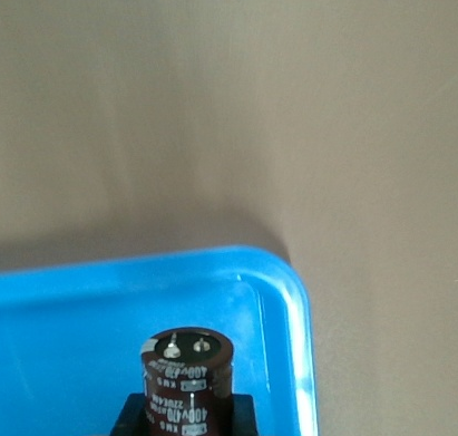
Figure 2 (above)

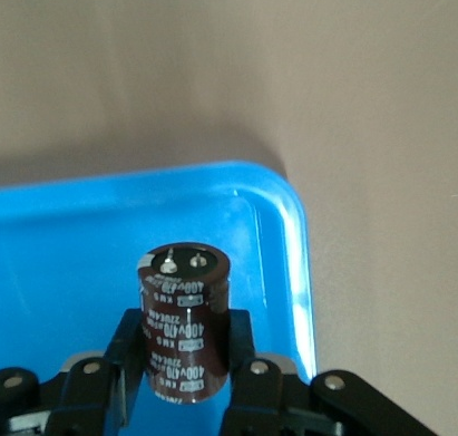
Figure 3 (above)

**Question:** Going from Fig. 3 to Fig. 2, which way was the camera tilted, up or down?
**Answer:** Up.

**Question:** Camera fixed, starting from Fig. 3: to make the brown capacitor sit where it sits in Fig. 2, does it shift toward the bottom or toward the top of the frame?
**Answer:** Toward the bottom.

